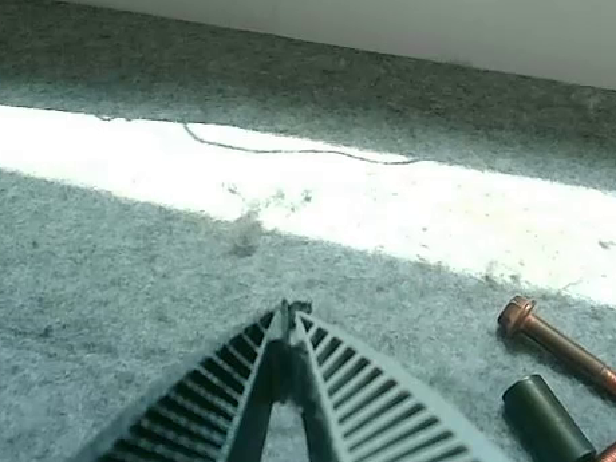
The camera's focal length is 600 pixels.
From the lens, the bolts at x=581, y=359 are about 0.252m away.
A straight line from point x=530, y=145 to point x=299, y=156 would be 0.150m long.
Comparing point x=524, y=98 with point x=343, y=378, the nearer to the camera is point x=343, y=378.
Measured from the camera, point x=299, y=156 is 0.354m away.
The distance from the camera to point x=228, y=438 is 0.093m.
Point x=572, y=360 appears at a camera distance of 0.254m.
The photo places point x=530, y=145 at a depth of 0.381m.
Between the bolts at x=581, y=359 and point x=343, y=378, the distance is 0.182m.
